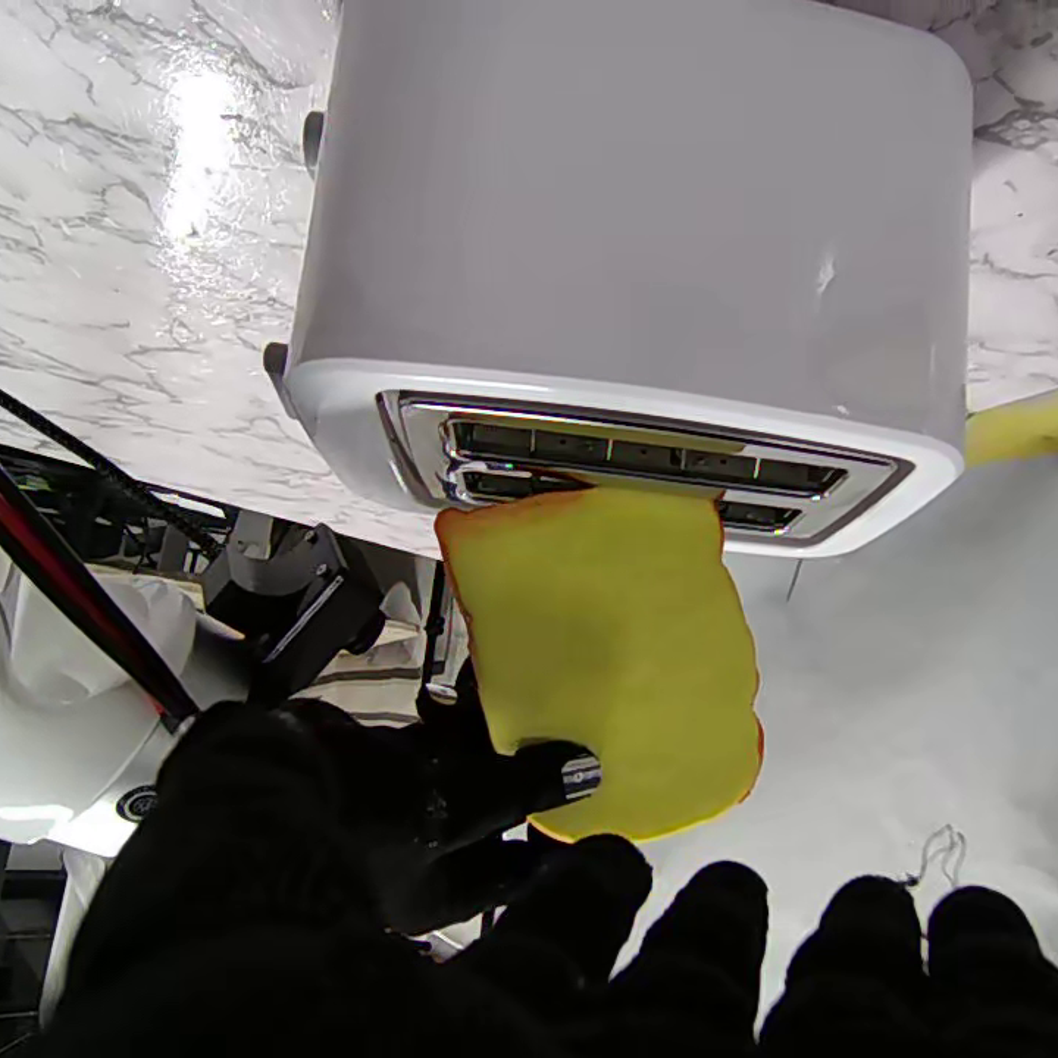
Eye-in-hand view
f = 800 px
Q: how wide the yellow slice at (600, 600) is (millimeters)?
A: 100 millimeters
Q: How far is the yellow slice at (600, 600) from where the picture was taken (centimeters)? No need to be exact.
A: 29 centimeters
